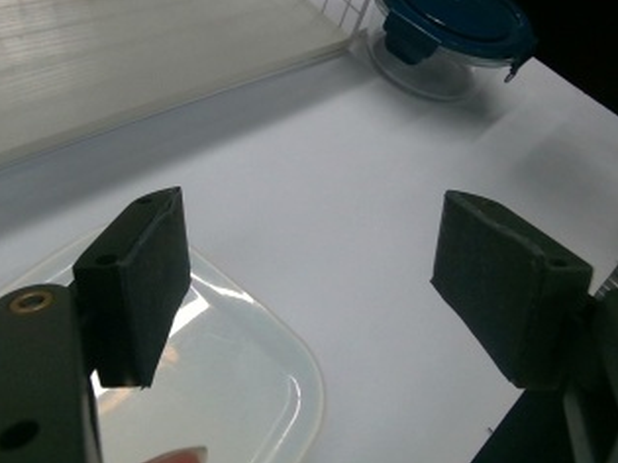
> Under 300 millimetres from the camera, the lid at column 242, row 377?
yes
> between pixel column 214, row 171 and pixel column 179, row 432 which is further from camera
pixel column 214, row 171
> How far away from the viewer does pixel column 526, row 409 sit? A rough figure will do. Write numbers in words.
two hundred fifty-seven millimetres
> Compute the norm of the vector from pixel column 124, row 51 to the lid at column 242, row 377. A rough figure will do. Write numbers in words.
two hundred fifty-one millimetres
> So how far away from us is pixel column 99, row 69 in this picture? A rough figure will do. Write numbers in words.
two hundred ninety-four millimetres
